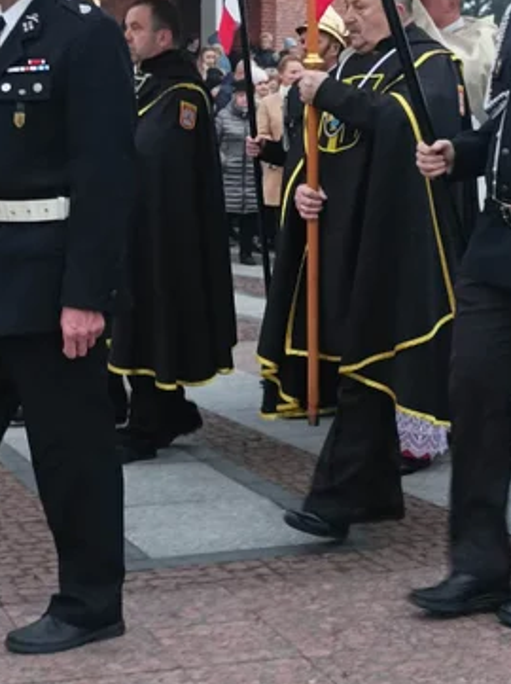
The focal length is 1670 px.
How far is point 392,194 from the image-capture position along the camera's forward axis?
216 inches

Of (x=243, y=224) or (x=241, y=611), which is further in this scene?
(x=243, y=224)

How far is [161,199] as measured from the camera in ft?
22.1

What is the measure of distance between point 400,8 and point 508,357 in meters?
1.70

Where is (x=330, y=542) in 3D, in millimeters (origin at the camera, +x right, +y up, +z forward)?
(240, -644, 5408)

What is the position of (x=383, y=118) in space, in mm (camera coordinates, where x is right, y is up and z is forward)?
(423, 739, 5491)

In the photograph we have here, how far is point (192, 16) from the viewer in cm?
2796

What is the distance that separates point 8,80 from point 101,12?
0.99ft

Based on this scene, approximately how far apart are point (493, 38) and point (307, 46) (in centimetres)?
219

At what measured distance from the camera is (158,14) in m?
6.64

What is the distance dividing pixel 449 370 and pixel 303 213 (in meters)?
0.85

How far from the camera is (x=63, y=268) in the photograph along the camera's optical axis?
13.7 ft

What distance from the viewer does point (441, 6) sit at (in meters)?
7.13

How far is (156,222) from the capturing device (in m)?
6.74

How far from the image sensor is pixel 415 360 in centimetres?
537

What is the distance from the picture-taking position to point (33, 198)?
419 centimetres

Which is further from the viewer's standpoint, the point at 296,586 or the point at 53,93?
the point at 296,586

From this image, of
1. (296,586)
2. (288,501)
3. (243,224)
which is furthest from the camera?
(243,224)

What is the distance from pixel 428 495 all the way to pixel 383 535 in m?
0.66

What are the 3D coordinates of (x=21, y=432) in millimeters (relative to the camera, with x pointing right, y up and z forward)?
(-1040, -403, 7443)

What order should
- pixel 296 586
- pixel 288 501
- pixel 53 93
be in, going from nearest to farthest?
1. pixel 53 93
2. pixel 296 586
3. pixel 288 501

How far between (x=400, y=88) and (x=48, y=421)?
6.22ft

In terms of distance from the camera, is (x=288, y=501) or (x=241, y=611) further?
(x=288, y=501)
